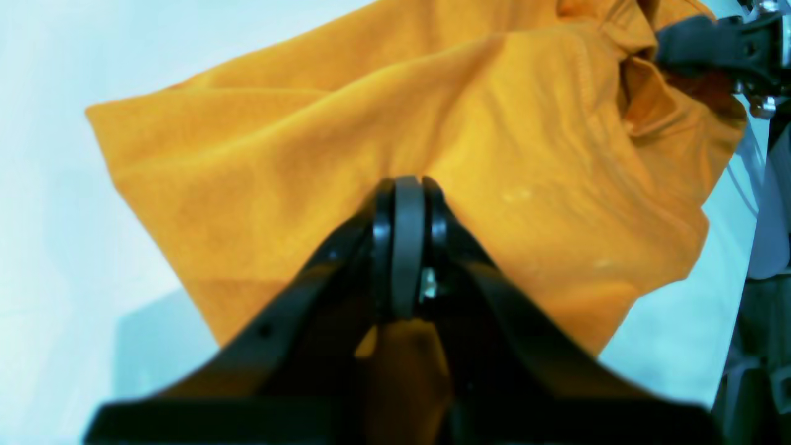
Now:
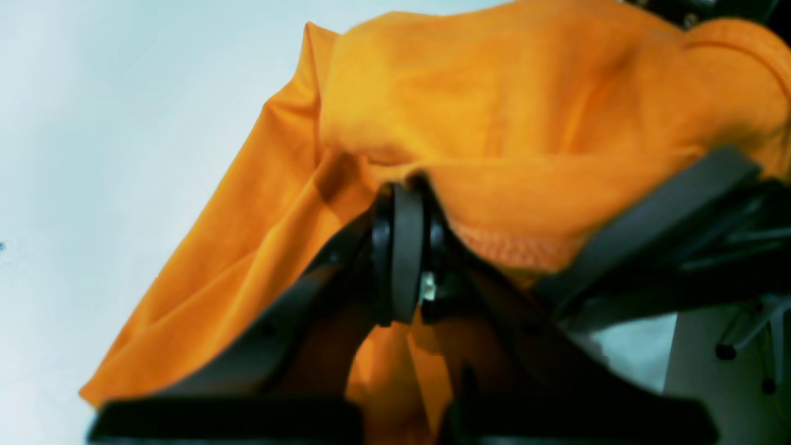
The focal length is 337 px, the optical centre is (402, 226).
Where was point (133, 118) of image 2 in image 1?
out of view
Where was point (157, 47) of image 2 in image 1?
out of view
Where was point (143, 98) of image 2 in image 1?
out of view
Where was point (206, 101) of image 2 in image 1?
out of view
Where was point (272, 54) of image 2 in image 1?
out of view
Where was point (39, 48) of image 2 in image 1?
out of view
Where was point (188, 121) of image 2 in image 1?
out of view
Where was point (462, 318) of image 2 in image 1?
on the gripper
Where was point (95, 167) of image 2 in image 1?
out of view
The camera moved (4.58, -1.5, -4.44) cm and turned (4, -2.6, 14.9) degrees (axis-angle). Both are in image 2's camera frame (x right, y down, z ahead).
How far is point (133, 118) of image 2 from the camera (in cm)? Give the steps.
Match in image 1: out of view, so can't triangulate
Depth by eye ≈ 14.6 cm
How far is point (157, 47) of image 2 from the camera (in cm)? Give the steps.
Match in image 1: out of view, so can't triangulate
Depth by eye ≈ 16.0 cm
